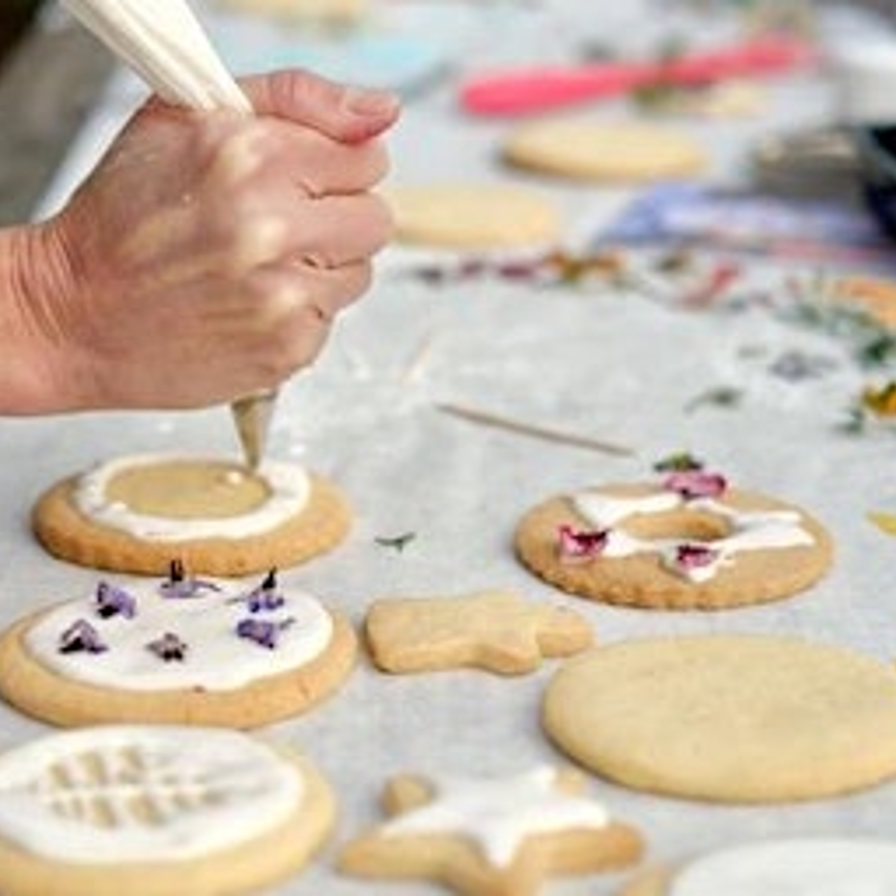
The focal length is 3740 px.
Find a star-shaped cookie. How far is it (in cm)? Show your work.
Location: (470, 631)
Endpoints: (369, 635), (589, 631)
Size in pixels = sqrt((589 - 369)^2 + (635 - 631)^2) = 220 px
Physical size ≈ 5.0 cm
Depth = focal length * physical size / size in pixels = 3740 * 5.0 / 220 = 85.0 cm
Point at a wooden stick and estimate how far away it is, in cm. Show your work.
Location: (533, 428)
Endpoints: (439, 407), (635, 453)
Size in pixels = sqrt((635 - 439)^2 + (453 - 407)^2) = 201 px
Physical size ≈ 5.4 cm
Depth = focal length * physical size / size in pixels = 3740 * 5.4 / 201 = 100.5 cm
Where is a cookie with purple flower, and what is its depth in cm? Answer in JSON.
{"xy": [176, 652], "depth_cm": 81.9}
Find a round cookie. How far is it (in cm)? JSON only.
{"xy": [736, 719], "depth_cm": 79.6}
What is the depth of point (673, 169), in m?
1.277
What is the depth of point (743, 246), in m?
1.185
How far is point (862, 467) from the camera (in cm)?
96.8
